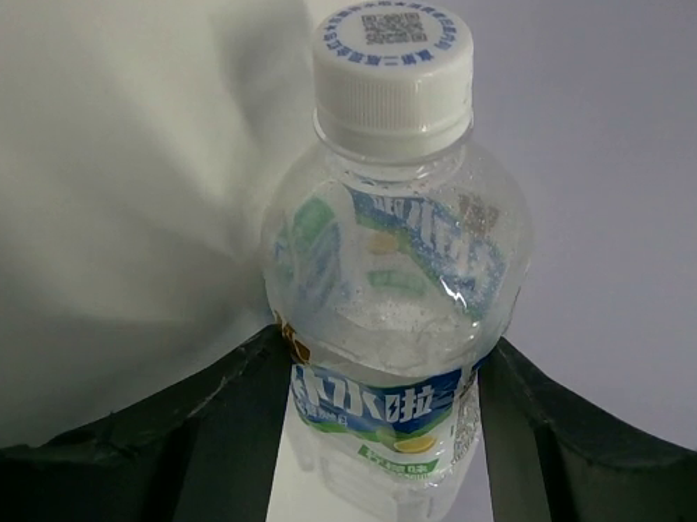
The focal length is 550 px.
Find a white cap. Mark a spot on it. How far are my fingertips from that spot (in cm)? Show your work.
Where the fingertips would meet: pixel (384, 340), depth ~ 14.9 cm
White cap: pixel (393, 60), depth ~ 8.8 cm
Ahead = object depth - fingertip depth = 8.8 - 14.9 = -6.1 cm
Right of the fingertips ~ 0.4 cm
Down from the fingertips ~ -5.2 cm
Distance = sqrt(ahead**2 + right**2 + down**2) = sqrt((-6.1)**2 + 0.4**2 + (-5.2)**2) = 8.0 cm
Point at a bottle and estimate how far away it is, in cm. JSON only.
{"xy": [395, 235], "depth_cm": 10.8}
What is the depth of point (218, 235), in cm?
12.3
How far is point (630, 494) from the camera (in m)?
0.046
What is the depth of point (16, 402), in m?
0.091
